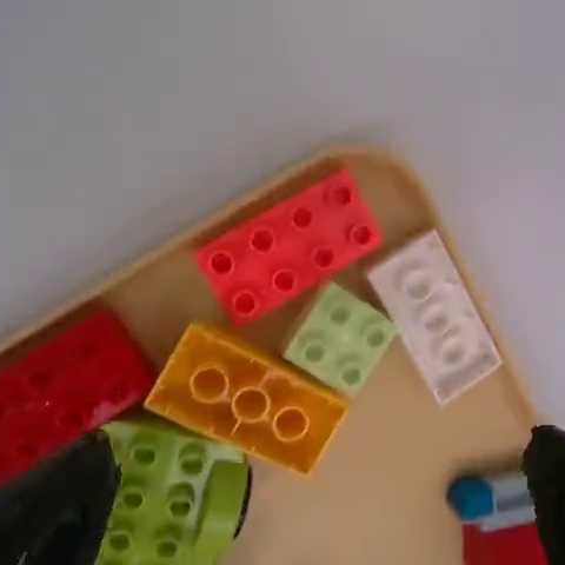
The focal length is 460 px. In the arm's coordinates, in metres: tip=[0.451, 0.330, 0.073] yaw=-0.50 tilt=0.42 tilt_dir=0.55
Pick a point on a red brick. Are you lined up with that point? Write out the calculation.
Red brick: at (288, 246)
Where the gripper would land: (281, 368)
Error right in the picture ≈ 0.005 m
Error up in the picture ≈ 0.041 m
Picture right, in the arm's axes = (cos(yaw), sin(yaw)) = (cos(-0.50), sin(-0.50)) = (0.878, -0.479)
Picture up, in the arm's axes = (-sin(yaw), cos(yaw)) = (0.479, 0.878)
Move = error right * picture right + error up * picture up = 0.005 * (0.878, -0.479) + 0.041 * (0.479, 0.878) = (0.024, 0.034) m
Target = tip + move = (0.451, 0.330) + (0.024, 0.034) = (0.475, 0.364) m
Distance to move = sqrt(0.024^2 + 0.034^2) = 0.042 m
Lined up (within 0.02 m)? 0.042 >= 0.02, so no
